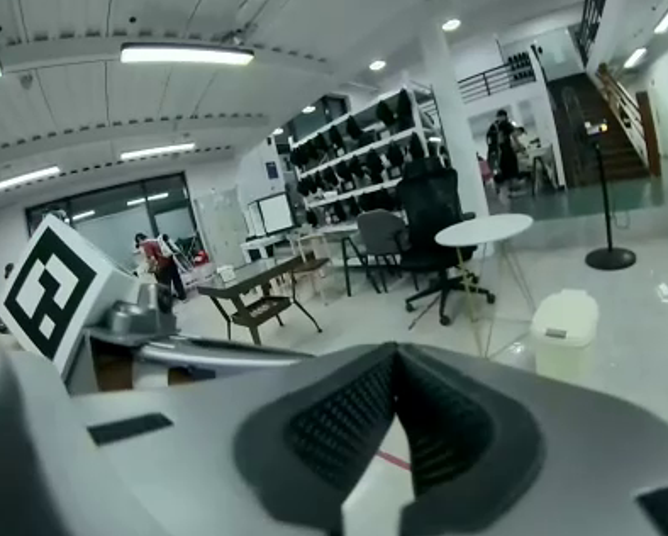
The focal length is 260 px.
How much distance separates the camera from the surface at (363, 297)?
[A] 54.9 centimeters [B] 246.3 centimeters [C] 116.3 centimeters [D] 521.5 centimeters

[B] 246.3 centimeters

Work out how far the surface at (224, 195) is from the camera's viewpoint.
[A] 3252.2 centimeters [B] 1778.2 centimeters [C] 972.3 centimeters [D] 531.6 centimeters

[D] 531.6 centimeters

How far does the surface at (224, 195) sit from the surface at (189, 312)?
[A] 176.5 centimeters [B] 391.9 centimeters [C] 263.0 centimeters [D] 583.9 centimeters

[C] 263.0 centimeters

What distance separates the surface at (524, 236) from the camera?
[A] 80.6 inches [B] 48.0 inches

[A] 80.6 inches

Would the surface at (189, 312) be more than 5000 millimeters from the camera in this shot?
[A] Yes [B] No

[B] No

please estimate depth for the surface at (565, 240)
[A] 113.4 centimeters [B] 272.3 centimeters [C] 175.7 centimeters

[C] 175.7 centimeters

